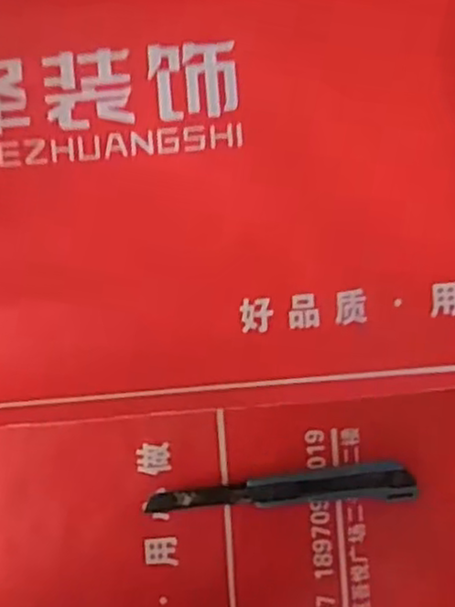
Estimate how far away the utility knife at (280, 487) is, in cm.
58.8
